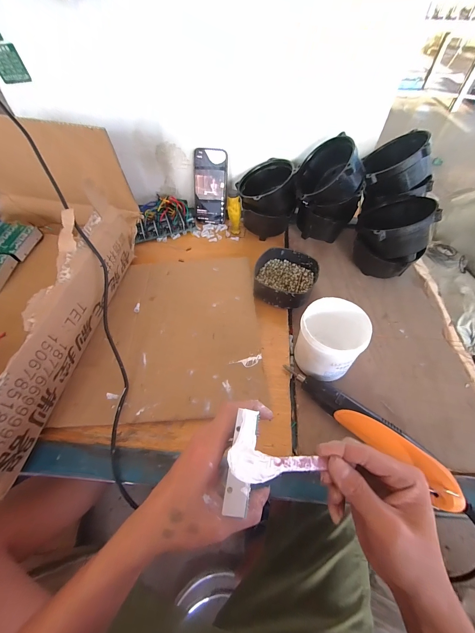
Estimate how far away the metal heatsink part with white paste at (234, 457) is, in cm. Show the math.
Edges: (245, 408), (233, 517)
Physical size across the line of sight ≈ 9.3 cm
Apparent size = √((245 − 233)² + (517 − 408)²) = 110 px
Focal length ≈ 260 px
Depth = focal length × physical size / apparent size = 260 × 9.3 / 110 = 22.0 cm
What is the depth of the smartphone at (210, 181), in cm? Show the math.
Edges: (210, 148), (210, 223)
Physical size across the line of sight ≈ 18.2 cm
Apparent size = 223 − 148 = 75 px
Depth = focal length × physical size / apparent size = 260 × 18.2 / 75 = 63.1 cm
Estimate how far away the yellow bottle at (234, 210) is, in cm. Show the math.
Edges: (234, 189), (234, 235)
Physical size across the line of sight ≈ 10.8 cm
Apparent size = 235 − 189 = 46 px
Depth = focal length × physical size / apparent size = 260 × 10.8 / 46 = 61.0 cm
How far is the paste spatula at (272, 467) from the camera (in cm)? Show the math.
Edges: (226, 454), (324, 469)
Physical size across the line of sight ≈ 8.5 cm
Apparent size = √((324 − 226)² + (469 − 454)²) = 99 px
Depth = focal length × physical size / apparent size = 260 × 8.5 / 99 = 22.3 cm
